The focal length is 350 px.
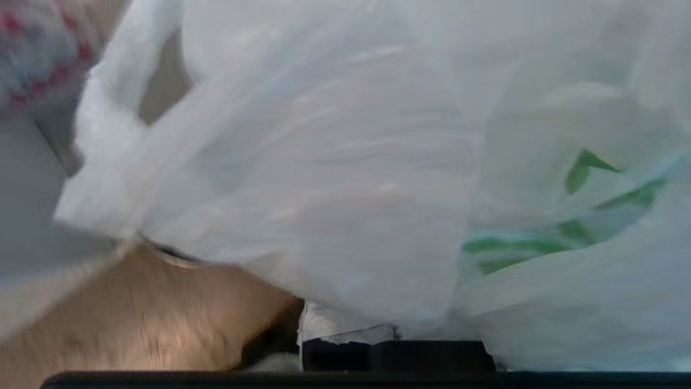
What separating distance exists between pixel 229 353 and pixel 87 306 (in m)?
0.38

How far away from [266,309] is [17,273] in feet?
1.49

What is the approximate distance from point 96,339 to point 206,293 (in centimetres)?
30.9

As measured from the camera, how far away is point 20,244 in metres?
0.65

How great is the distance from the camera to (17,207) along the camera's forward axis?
682mm

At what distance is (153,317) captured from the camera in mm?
821

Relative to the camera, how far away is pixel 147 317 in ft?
2.70

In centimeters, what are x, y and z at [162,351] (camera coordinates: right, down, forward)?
(-43.4, 36.7, 81.8)

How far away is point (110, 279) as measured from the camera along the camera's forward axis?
83.7 centimetres

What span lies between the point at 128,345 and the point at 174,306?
153mm

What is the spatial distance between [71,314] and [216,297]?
381mm

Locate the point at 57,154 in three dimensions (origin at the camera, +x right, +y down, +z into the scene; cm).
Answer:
(-70.5, -10.3, 84.2)

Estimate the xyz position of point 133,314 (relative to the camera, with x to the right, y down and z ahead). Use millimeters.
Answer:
(-509, 282, 827)

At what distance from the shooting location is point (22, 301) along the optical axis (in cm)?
86.8

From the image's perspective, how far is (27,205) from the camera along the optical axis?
0.70 meters

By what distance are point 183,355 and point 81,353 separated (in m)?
0.26

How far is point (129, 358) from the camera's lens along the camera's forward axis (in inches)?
32.58

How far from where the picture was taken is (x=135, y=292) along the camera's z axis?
828mm
